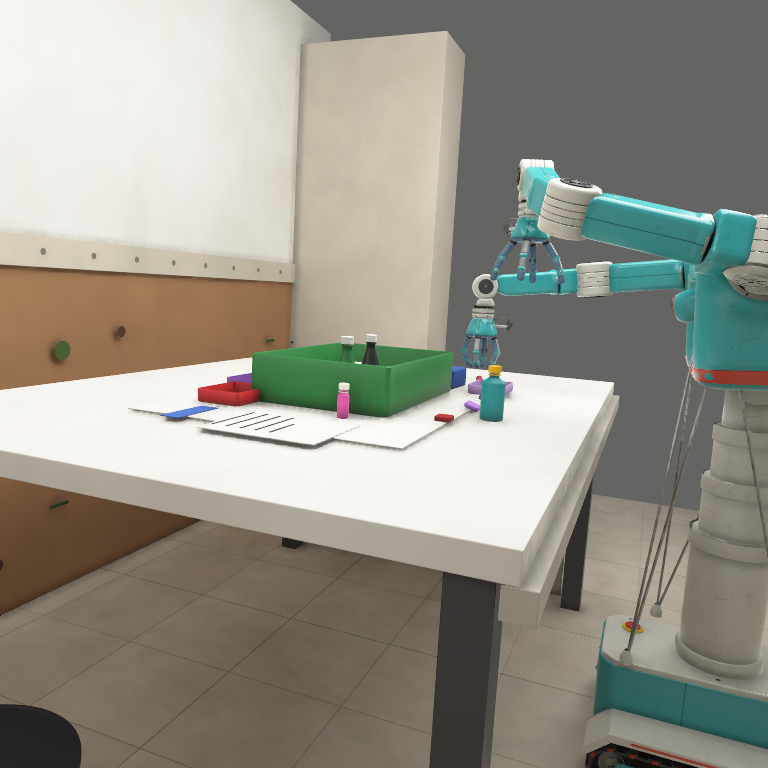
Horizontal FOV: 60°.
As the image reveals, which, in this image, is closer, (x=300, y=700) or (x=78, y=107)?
(x=300, y=700)

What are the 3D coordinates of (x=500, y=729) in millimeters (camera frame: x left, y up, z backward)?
(-269, -799, -1551)

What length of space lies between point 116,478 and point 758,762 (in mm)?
1299

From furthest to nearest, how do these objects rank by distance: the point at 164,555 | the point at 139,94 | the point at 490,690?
the point at 164,555 → the point at 139,94 → the point at 490,690

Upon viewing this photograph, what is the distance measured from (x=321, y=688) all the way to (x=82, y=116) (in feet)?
5.807

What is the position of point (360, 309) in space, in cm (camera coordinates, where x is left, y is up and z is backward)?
(11.1, 35.1, -315.5)

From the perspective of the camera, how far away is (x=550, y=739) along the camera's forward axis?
152.6 cm

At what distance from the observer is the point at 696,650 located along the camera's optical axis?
141.6 centimetres

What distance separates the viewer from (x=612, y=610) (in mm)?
2182

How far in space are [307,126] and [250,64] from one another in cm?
43.9

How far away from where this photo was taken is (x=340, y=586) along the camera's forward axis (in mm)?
2246

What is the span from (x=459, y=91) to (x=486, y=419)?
7.473 ft

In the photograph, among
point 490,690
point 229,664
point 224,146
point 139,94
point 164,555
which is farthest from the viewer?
point 224,146

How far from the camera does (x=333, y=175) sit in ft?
10.278

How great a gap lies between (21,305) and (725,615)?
75.91 inches

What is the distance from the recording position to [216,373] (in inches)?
71.88

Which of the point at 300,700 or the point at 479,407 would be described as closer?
the point at 479,407

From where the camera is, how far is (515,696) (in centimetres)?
168.2

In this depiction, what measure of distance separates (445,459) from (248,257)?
6.926 feet

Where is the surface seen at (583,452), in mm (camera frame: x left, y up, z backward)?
(-374, -128, -1258)

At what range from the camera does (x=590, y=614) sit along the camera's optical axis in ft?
7.039

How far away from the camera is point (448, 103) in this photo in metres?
2.983

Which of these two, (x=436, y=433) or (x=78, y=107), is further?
(x=78, y=107)
